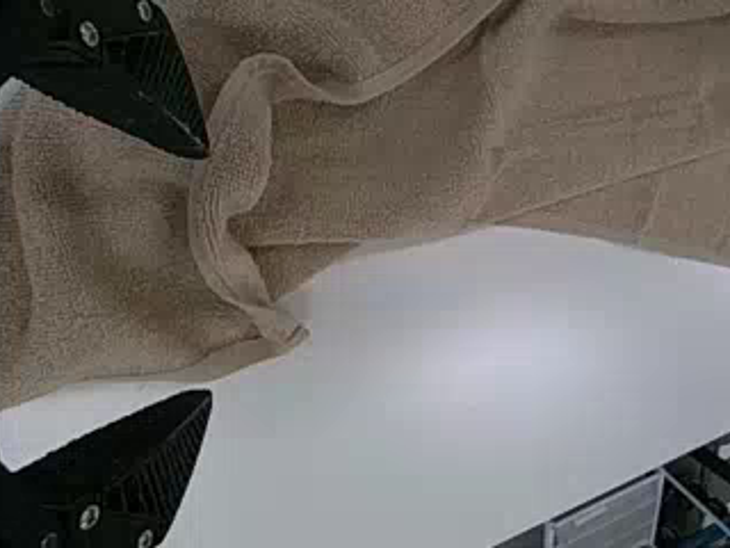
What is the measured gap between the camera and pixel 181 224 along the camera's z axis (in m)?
0.251

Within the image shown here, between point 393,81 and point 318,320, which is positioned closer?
point 393,81

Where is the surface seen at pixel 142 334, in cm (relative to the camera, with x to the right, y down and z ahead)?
(-11.1, 3.0, 25.6)

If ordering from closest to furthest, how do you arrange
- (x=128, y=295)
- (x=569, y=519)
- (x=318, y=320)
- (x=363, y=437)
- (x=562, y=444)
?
(x=128, y=295), (x=318, y=320), (x=363, y=437), (x=562, y=444), (x=569, y=519)

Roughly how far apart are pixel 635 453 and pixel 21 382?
1.589 feet

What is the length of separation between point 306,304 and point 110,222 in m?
0.107

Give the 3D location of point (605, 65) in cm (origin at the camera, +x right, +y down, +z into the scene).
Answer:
(15.3, -13.3, 30.3)

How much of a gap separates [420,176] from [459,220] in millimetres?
36

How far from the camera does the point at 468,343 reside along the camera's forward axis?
13.36 inches

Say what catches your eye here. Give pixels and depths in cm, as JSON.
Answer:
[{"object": "towel", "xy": [368, 172], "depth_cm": 25.8}]

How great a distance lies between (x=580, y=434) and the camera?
41.5 centimetres

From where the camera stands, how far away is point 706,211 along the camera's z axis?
37.7 centimetres

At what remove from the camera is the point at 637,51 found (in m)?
0.307

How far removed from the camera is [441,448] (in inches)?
14.32

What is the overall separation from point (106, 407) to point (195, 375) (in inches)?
1.87

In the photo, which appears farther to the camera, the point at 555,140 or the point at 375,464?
the point at 375,464

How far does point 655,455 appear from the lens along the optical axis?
0.469 m

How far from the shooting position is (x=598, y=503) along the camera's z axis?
69.28 inches
